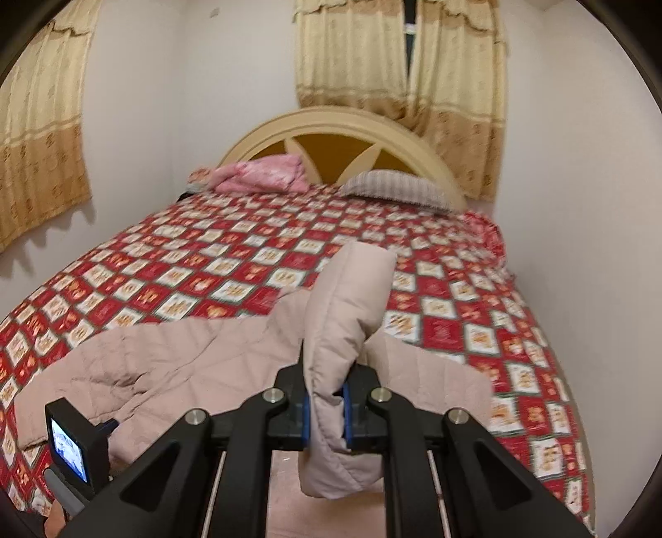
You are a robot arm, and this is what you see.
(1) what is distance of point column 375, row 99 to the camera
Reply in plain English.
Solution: Estimated at 123.8 centimetres.
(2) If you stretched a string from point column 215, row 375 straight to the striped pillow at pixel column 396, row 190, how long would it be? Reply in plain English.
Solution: Looks like 116.3 centimetres.
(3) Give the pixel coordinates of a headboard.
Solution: column 343, row 128
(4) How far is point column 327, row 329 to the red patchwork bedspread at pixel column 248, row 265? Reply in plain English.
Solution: Straight line: 55.0 centimetres.
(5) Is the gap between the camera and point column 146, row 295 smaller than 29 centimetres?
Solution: No.
